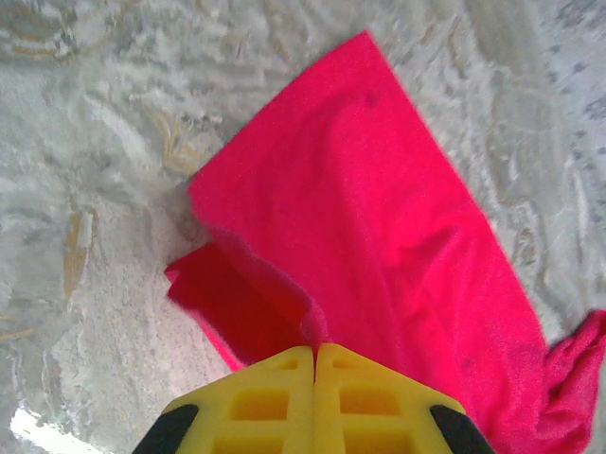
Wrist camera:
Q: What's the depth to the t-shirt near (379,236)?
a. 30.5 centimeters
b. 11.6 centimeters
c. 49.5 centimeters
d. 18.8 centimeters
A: a.
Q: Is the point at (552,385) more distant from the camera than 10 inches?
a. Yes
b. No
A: a.
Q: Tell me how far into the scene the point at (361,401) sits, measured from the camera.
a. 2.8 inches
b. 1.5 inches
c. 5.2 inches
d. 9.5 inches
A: a.
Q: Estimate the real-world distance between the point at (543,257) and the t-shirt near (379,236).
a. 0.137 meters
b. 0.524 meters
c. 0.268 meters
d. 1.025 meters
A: c.
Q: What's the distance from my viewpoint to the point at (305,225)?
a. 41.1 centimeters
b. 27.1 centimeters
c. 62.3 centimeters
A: b.
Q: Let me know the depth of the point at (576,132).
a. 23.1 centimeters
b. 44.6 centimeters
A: b.
